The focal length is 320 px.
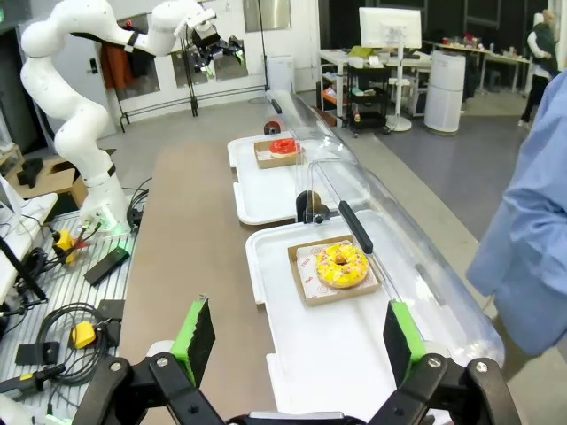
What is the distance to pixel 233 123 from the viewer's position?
343.8cm

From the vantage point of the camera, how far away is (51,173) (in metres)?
2.41

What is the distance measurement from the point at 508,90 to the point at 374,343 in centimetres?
588.1

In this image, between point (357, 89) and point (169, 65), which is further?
point (169, 65)

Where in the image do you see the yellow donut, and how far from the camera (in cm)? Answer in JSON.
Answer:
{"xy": [342, 265], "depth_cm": 56.4}

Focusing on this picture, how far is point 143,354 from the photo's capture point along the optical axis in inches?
18.32

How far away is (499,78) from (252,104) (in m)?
4.05

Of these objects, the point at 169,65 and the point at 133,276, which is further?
the point at 169,65

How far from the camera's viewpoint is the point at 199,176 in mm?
905

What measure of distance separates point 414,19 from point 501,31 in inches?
111.12

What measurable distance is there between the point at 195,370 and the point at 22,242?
114.0cm

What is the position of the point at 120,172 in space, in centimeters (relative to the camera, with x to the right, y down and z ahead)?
(-163.3, -45.9, 281.2)

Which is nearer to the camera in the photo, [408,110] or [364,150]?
[364,150]

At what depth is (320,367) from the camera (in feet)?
1.43

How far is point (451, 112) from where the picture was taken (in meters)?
3.00

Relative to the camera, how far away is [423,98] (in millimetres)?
3382

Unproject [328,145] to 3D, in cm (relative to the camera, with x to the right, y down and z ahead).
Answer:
(8.6, -15.9, 67.5)

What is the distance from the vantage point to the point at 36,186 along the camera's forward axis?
221.6 cm
